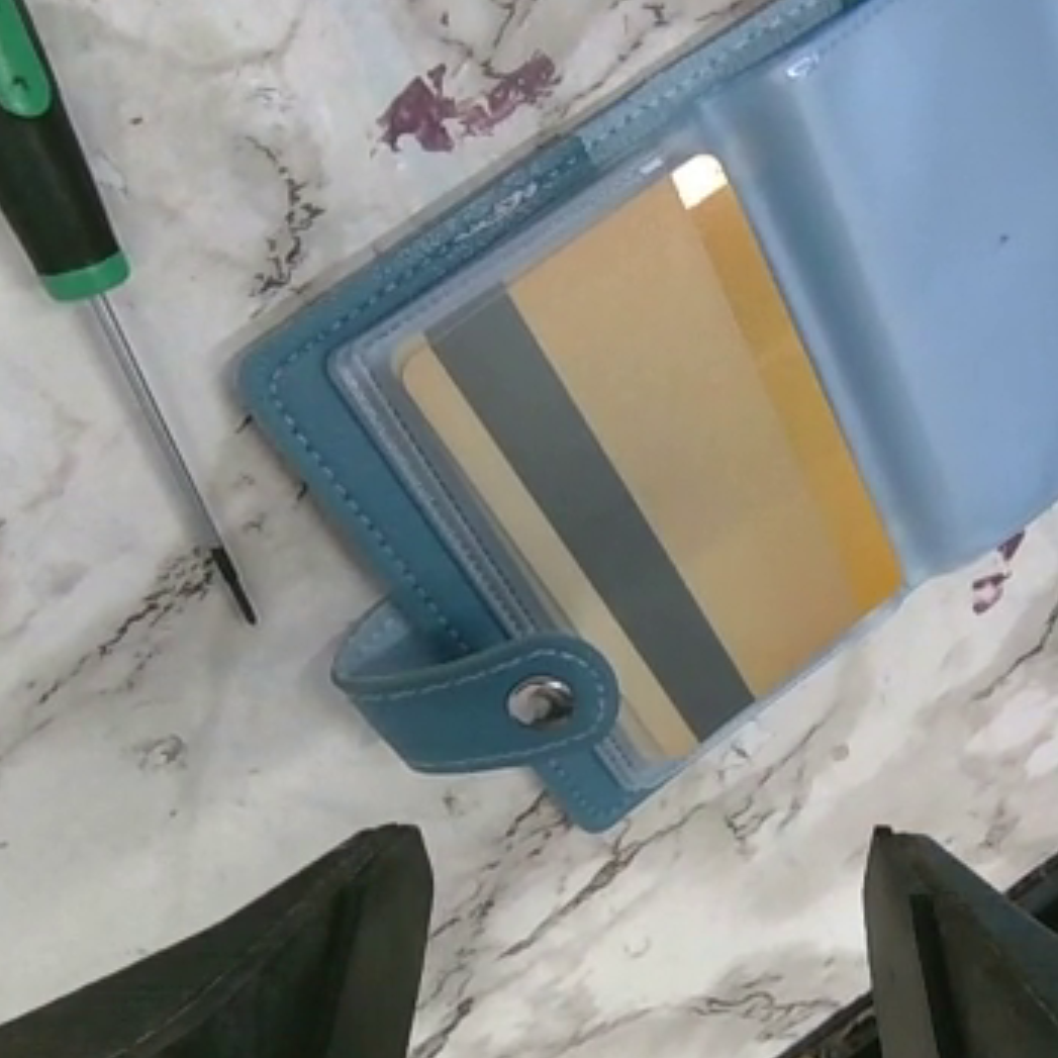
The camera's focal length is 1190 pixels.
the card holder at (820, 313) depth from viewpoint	0.185 m.
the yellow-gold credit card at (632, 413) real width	0.054 m.
